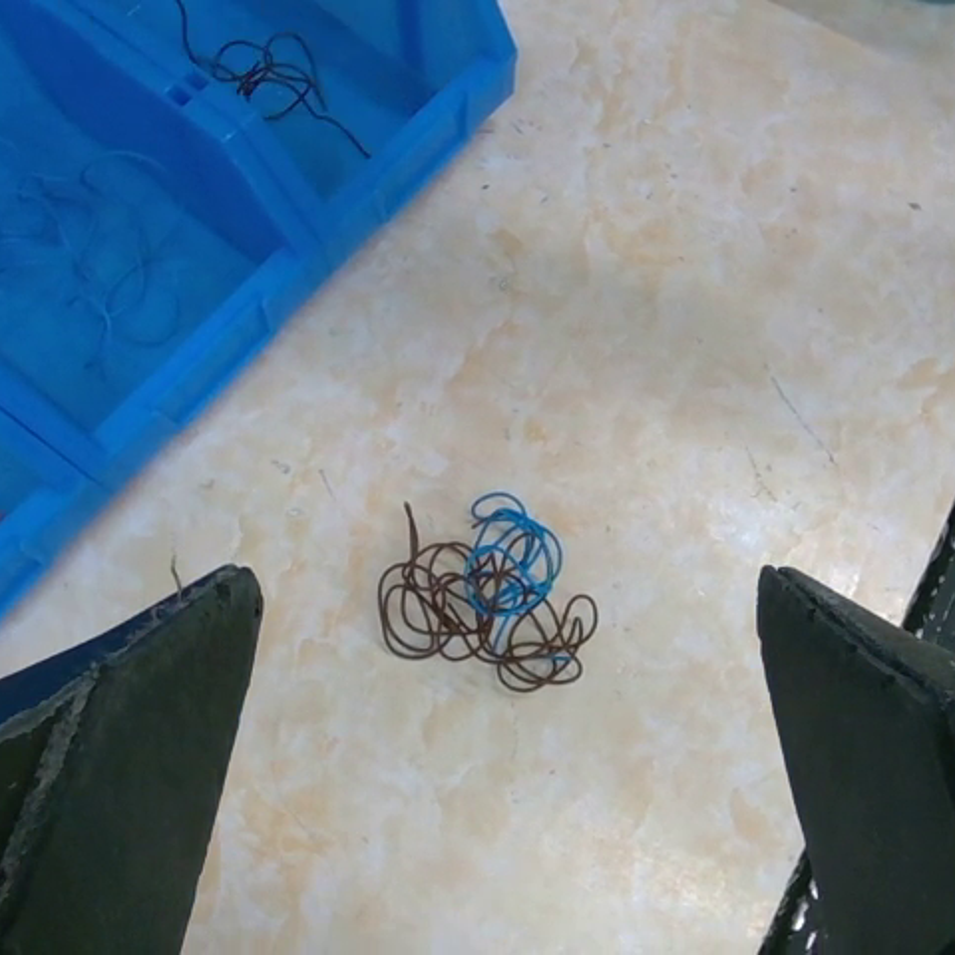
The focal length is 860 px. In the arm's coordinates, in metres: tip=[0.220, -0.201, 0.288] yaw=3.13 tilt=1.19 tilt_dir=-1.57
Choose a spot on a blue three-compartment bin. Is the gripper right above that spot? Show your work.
Blue three-compartment bin: pixel (60, 203)
Where the gripper would land: (521, 701)
Gap right in the image ≈ -0.255 m
Gap up in the image ≈ 0.266 m
Image right, in the arm's axes = (cos(yaw), sin(yaw)) = (cos(3.13), sin(3.13)) = (-1.000, 0.012)
Image up, in the arm's axes = (-sin(yaw), cos(yaw)) = (-0.012, -1.000)
Move = gap right × image right + gap up × image up = -0.255 × (-1.000, 0.012) + 0.266 × (-0.012, -1.000) = (0.252, -0.269) m
Goal = tip + move = (0.220, -0.201) + (0.252, -0.269) = (0.472, -0.470) m
Length of the move = √(0.252² + (-0.269)²) = 0.369 m
Lined up (within 0.02 m)? 0.369 ≥ 0.02, so no
